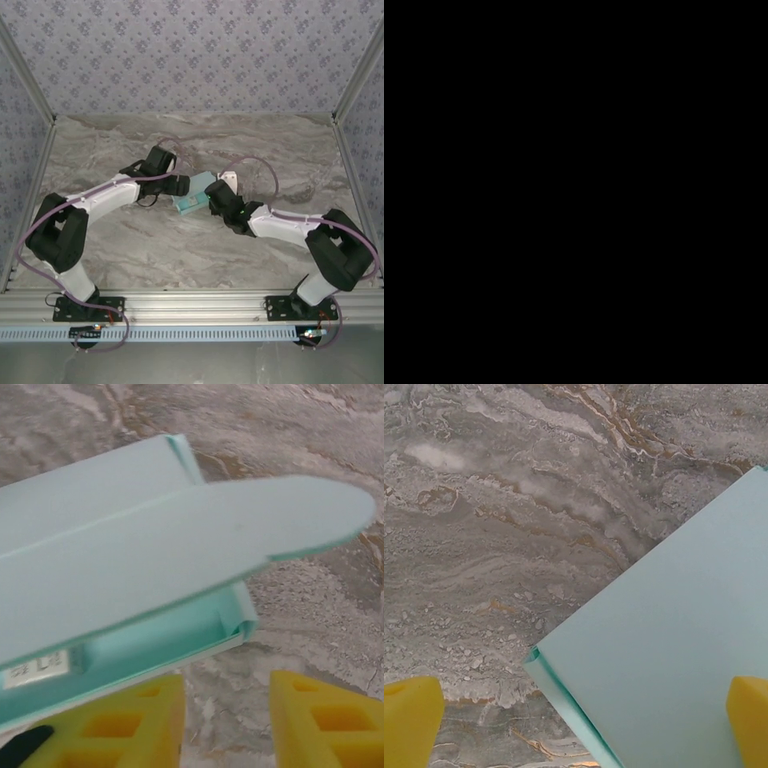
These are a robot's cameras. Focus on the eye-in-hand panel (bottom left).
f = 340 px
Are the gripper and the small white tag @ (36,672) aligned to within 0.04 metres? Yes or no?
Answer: no
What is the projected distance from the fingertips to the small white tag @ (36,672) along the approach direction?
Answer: 45 millimetres
